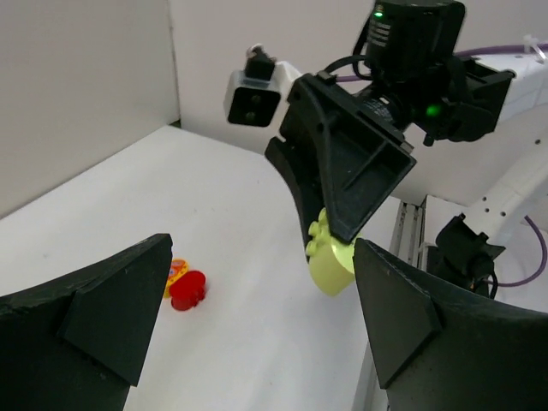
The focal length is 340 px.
Operator: Need depth of the spot at pixel (44,382) from the camera. Use centimeters.
Robot: 7.0
Operator: Work out how far the spot at pixel (62,374) is from the camera's viewpoint. Use centimeters.
Robot: 7.5
Operator: How far is the spot at pixel (231,397) from me, looking through this camera? Use centimeters.
Robot: 43.4
Operator: How far does the spot at pixel (434,211) lie from the point of view of this shot? Use centimeters.
Robot: 79.5
Operator: From where this photo was taken, how far away is the spot at pixel (112,366)? Use centimeters.
Robot: 9.9
Operator: how far the spot at pixel (231,397) from the spot at pixel (44,382)
Use centimeters.
Robot: 42.0
